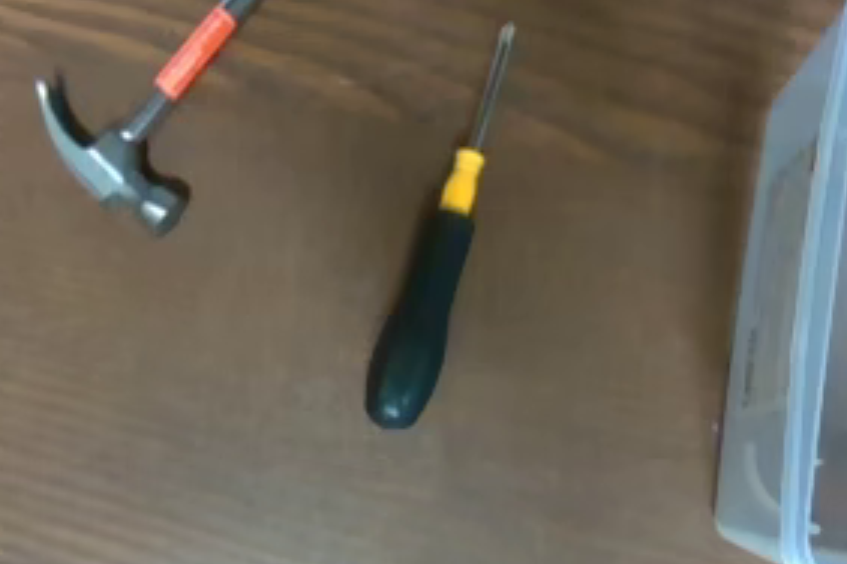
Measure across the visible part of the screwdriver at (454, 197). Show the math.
Physical size ≈ 15.0 cm
Endpoints: (389, 426), (504, 25)
Size in the image = √((504 - 389)² + (426 - 25)²) = 417 px
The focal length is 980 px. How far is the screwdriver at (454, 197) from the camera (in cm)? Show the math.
Distance = focal length · physical size / size in the image = 980 · 15.0 / 417 = 35.3 cm
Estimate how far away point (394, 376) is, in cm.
33.3
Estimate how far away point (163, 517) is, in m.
0.341
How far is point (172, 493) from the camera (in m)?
0.342
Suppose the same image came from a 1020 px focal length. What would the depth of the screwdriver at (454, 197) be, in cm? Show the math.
Distance = focal length · physical size / size in the image = 1020 · 15.0 / 417 = 36.7 cm
